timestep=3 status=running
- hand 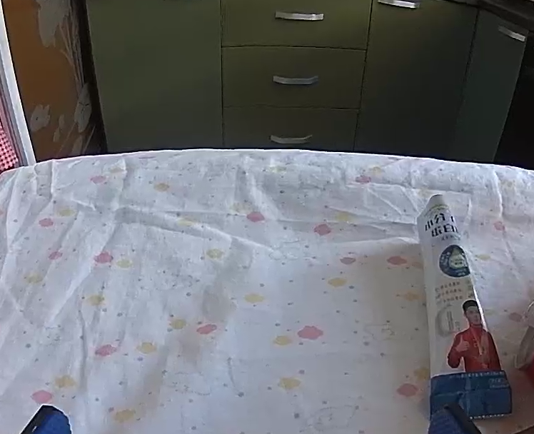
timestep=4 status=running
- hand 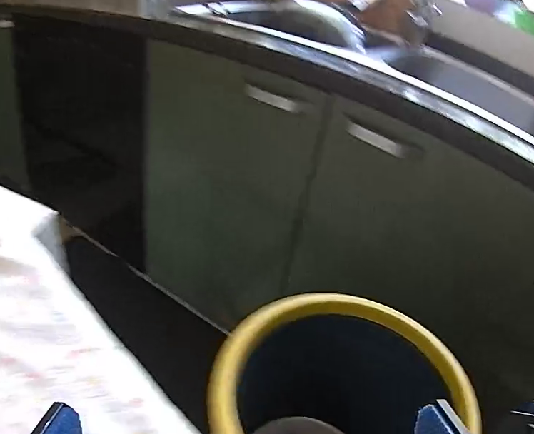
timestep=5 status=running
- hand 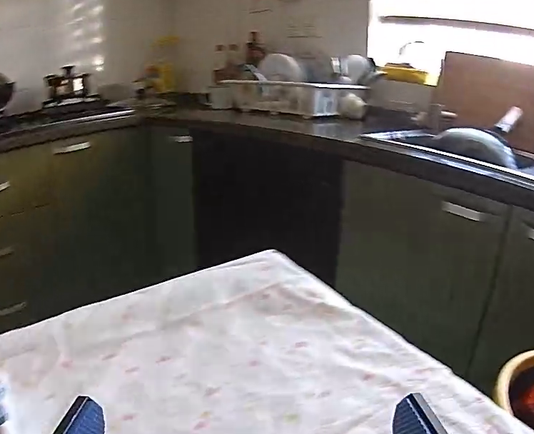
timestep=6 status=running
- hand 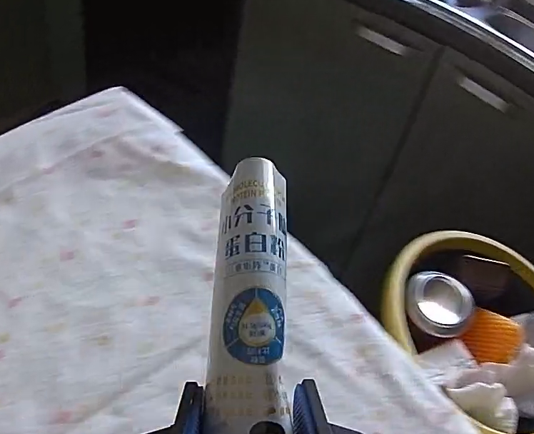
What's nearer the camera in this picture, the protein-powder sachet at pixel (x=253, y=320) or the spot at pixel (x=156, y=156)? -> protein-powder sachet at pixel (x=253, y=320)
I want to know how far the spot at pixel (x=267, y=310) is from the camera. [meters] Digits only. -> 0.11
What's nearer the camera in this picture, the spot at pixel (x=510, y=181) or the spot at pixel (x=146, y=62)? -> spot at pixel (x=510, y=181)
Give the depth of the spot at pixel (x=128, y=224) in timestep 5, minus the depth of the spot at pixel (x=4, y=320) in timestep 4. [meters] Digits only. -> 1.36
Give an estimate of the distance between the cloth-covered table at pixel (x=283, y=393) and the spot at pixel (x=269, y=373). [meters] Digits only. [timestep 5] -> 0.03
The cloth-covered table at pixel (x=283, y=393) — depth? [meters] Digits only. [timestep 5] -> 0.32
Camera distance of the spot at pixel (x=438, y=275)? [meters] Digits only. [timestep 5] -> 0.88
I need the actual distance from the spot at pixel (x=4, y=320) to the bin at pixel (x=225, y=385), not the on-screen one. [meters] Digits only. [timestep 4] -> 0.18
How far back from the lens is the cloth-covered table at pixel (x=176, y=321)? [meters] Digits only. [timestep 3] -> 0.20
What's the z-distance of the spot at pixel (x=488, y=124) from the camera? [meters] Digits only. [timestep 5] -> 1.16
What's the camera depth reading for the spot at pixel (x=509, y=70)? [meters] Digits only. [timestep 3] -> 1.18
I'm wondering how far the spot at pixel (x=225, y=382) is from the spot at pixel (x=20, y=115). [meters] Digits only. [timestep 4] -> 1.26
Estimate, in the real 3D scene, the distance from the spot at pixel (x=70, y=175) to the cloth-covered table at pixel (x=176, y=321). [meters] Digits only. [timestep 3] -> 0.13
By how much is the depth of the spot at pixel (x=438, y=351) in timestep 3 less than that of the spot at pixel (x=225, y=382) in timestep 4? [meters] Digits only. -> 0.14
